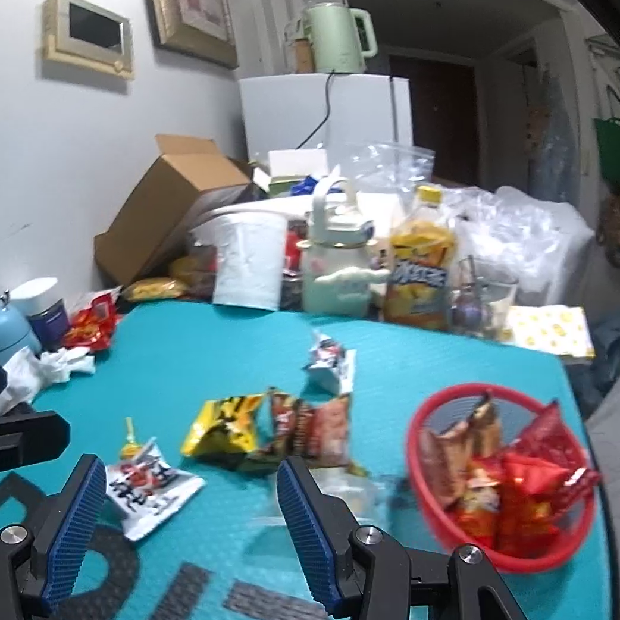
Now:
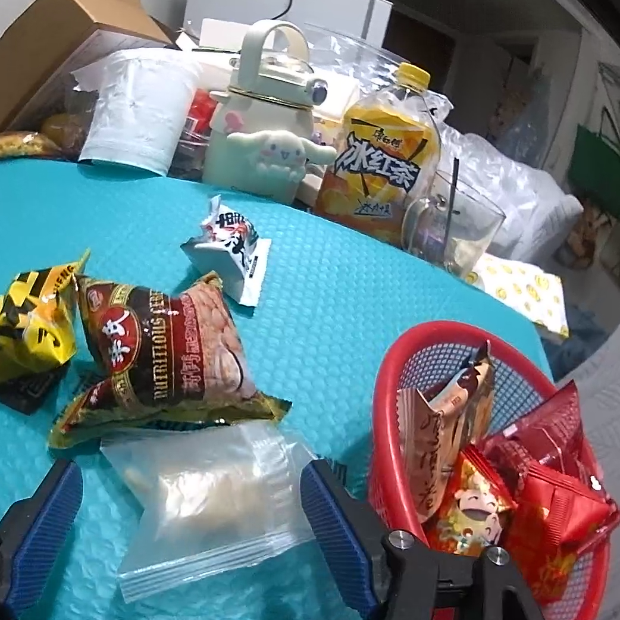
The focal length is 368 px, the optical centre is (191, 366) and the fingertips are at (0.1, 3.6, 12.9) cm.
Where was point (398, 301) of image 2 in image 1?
[442, 374]
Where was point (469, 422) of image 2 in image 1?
[479, 441]
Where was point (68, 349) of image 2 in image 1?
[252, 445]
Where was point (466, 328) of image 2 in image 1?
[474, 385]
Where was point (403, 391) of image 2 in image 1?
[423, 431]
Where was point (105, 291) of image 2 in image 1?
[282, 398]
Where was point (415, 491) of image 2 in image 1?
[442, 483]
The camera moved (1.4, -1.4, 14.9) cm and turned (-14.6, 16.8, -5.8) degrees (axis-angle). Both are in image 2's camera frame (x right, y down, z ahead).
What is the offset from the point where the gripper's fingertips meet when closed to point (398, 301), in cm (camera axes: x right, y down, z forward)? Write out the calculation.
In image 1: (442, 374)
Lens distortion: too large to triangulate
Depth ~ 23.8 cm
Right of the camera ~ 15.4 cm
Down from the camera ~ -4.8 cm
From the fingertips = (right, down, depth) - fingertips = (15.4, -4.8, 23.8) - (0.1, 3.6, 12.9) = (15.3, -8.4, 10.9) cm
Is that point where the fingertips would close? no
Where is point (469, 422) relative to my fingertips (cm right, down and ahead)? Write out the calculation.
In image 1: (479, 441)
Lens distortion: too large to triangulate
Depth ~ 13.9 cm
Right of the camera ~ 13.5 cm
Down from the camera ~ 2.7 cm
From the fingertips = (right, down, depth) - fingertips = (13.5, 2.7, 13.9) - (0.1, 3.6, 12.9) = (13.4, -0.9, 1.0) cm
Is that point where the fingertips would close? no
